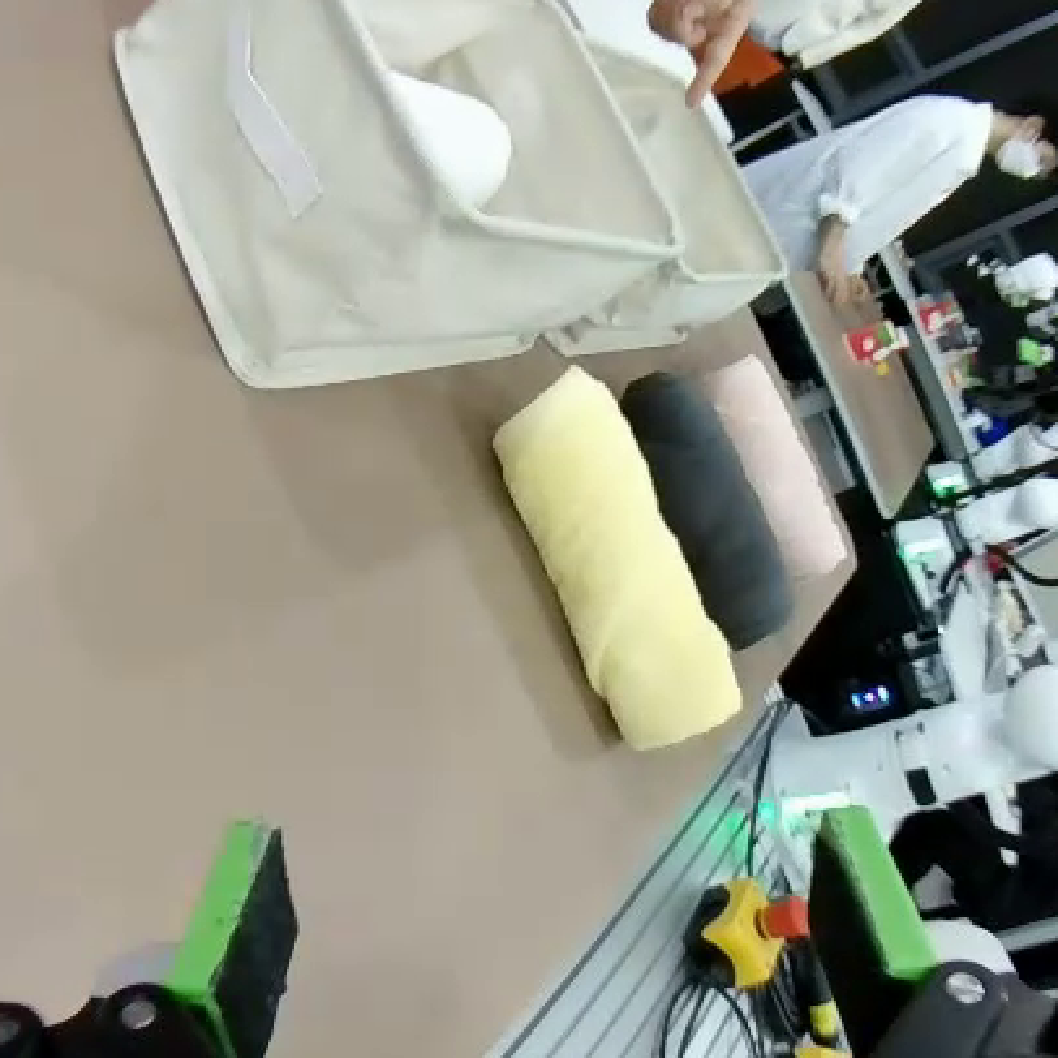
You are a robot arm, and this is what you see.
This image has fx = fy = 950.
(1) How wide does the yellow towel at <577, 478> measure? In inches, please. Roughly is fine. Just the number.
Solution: 3
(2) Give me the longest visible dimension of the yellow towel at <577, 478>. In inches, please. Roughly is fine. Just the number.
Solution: 8
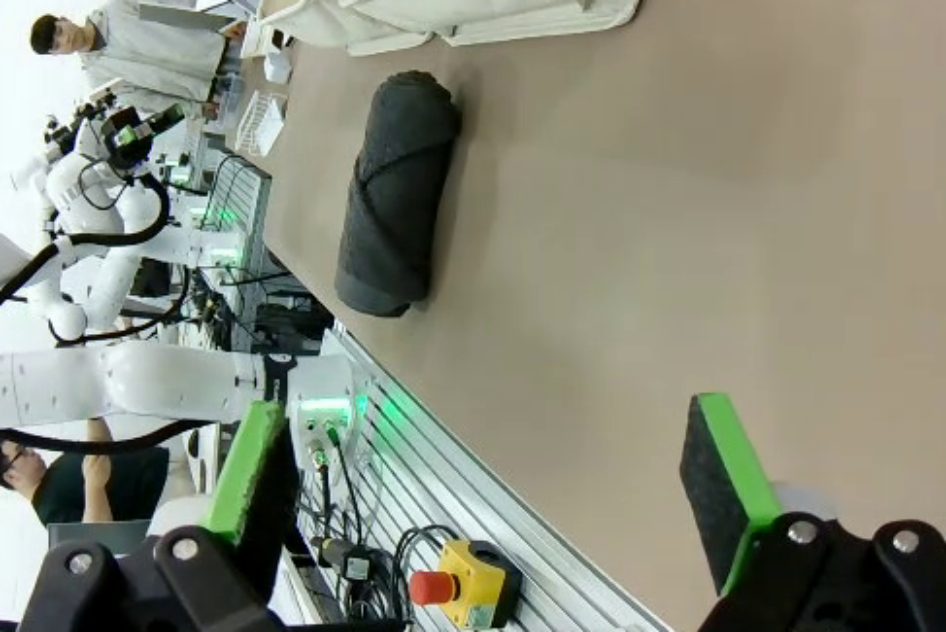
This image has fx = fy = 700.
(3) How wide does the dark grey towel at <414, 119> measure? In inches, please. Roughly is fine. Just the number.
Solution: 3
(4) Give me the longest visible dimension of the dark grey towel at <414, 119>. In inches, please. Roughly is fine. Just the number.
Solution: 8
